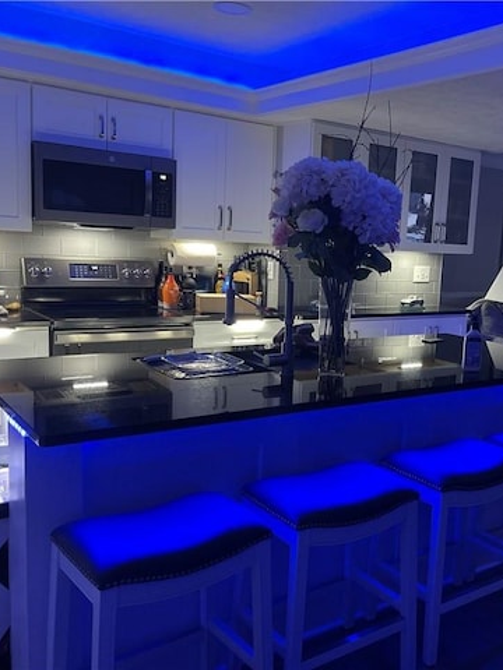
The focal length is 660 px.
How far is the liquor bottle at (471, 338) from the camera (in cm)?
249.8
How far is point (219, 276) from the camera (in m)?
4.49
